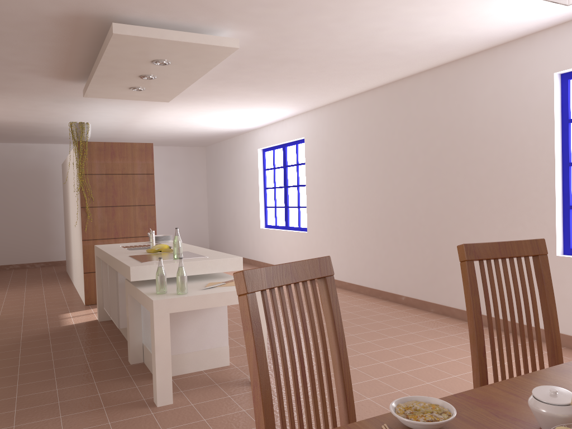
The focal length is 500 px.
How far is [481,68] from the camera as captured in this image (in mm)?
4478

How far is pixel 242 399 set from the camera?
3.05m

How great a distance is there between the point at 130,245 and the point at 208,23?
2.54 m

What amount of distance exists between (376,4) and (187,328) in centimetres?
258

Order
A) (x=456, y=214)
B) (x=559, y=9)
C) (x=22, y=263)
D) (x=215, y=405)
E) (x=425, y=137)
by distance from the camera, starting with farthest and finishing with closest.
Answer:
(x=22, y=263)
(x=425, y=137)
(x=456, y=214)
(x=559, y=9)
(x=215, y=405)

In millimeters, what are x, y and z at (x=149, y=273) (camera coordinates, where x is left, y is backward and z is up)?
(941, -3412, -406)

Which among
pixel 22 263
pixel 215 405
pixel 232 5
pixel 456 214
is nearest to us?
pixel 215 405

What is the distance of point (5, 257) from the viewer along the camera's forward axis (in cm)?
976

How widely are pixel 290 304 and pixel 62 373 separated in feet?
9.86

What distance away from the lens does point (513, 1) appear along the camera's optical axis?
332cm

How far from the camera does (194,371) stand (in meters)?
3.56

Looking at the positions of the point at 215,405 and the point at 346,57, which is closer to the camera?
the point at 215,405

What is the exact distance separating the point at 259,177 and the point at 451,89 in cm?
468

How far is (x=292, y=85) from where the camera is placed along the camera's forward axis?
5580mm

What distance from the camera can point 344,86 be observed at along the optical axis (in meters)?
5.72

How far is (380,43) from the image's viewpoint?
4131 millimetres

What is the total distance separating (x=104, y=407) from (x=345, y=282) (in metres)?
4.06

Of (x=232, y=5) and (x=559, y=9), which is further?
(x=559, y=9)

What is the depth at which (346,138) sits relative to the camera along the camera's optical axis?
6.44 metres

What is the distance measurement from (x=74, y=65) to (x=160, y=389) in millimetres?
3079

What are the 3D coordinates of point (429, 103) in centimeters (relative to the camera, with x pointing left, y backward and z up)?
(-147, -507, 114)

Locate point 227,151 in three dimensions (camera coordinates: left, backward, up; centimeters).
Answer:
(123, -1034, 132)

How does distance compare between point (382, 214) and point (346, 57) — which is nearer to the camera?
point (346, 57)
